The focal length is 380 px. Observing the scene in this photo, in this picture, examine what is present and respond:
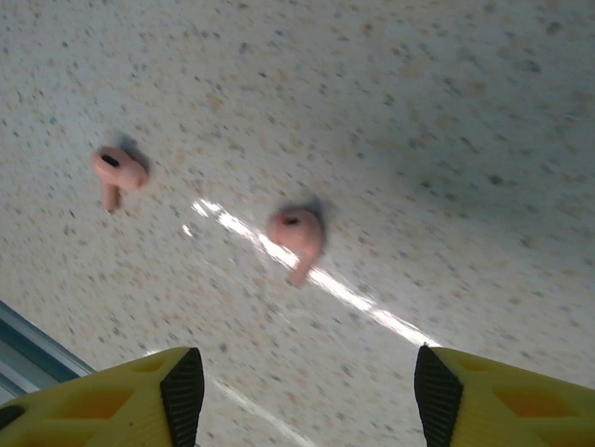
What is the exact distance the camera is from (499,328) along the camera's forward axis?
13.9cm

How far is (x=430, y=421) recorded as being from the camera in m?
0.083

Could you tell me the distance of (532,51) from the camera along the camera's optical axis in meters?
0.117

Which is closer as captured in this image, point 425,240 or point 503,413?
point 503,413

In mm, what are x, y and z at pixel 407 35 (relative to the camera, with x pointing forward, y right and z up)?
(126, 37, 63)

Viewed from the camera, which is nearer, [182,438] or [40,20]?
[182,438]

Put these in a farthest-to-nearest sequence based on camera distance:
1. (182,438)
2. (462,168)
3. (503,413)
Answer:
(462,168) → (182,438) → (503,413)

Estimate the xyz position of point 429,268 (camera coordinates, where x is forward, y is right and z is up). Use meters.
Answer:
(0.142, 0.050, -0.017)

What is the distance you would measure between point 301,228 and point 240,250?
36mm

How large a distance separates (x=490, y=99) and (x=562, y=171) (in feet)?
0.109

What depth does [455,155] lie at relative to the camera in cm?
13.1

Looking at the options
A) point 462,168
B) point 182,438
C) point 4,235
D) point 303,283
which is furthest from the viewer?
point 4,235

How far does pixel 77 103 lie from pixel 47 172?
0.132ft

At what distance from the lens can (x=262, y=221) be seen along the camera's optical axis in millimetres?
158

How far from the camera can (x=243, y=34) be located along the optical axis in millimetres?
143

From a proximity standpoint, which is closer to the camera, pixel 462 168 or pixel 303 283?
pixel 462 168

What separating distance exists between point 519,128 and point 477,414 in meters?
0.098

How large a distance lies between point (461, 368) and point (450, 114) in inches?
3.42

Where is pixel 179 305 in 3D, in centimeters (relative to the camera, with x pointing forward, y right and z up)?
(18.1, -5.6, -3.9)

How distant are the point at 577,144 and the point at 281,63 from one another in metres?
0.104

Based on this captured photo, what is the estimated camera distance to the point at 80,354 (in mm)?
210

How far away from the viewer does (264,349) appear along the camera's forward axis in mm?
172

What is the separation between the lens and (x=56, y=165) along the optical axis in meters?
0.184
